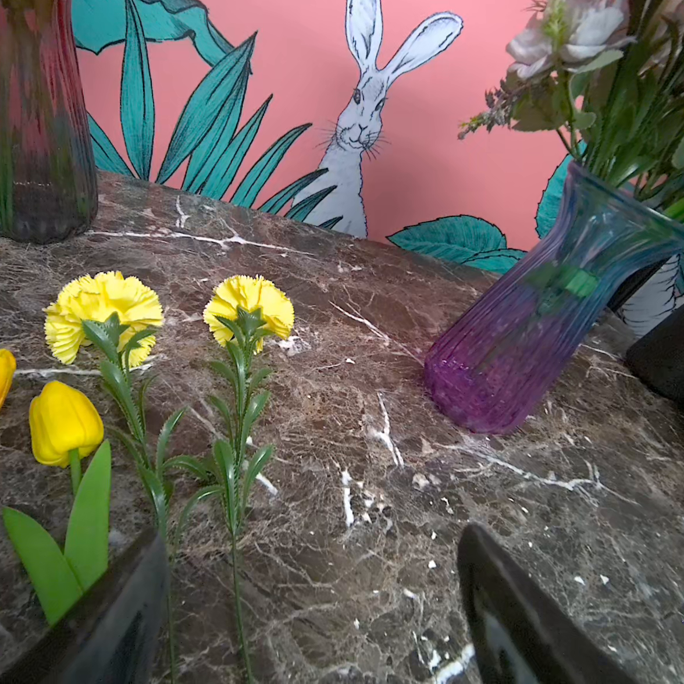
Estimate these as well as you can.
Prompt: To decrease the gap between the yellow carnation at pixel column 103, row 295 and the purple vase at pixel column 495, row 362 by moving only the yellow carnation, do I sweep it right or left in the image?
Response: right

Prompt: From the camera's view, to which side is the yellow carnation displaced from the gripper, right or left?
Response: left

